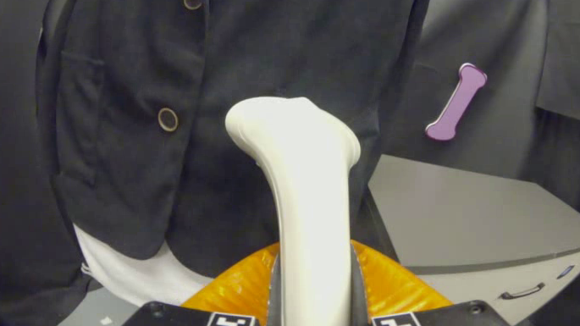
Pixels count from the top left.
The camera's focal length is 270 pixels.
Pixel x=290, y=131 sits 14.3 centimetres from the camera.
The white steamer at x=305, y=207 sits 12.6 centimetres from the camera.
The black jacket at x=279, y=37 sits 21.8 centimetres from the camera.
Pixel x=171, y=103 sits 23.3 centimetres from the camera.
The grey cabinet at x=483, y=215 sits 31.0 centimetres from the camera.
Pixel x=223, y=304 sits 8.7 centimetres from the camera.
